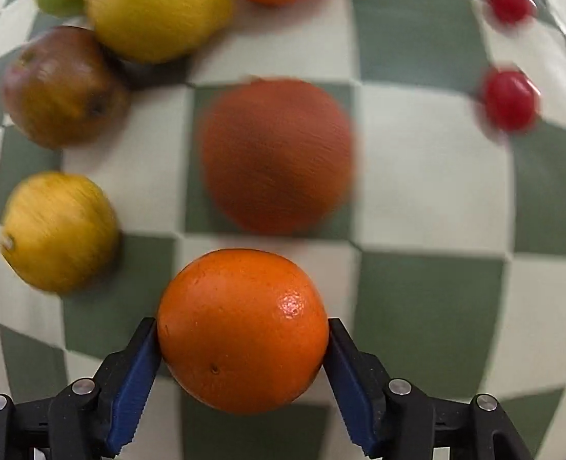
How far are pixel column 127, row 144 and pixel column 158, row 286 from each other?
a) 0.145 m
b) 0.094 m
c) 0.061 m
d) 0.040 m
c)
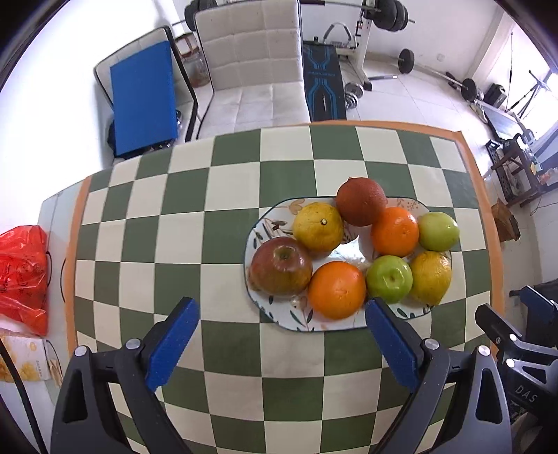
How far are pixel column 383, row 173 and pixel column 341, row 183 from each other?
a) 0.116 m
b) 0.074 m
b)
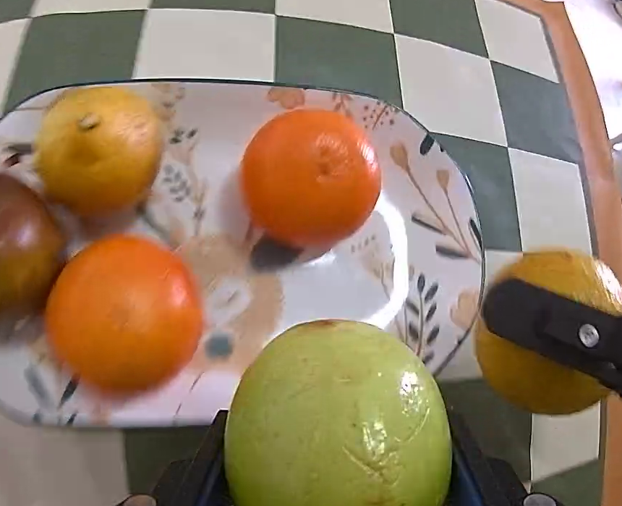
How far are pixel column 571, row 94 and pixel column 272, row 377 from each other?
a) 0.360 m
b) 0.187 m
a)
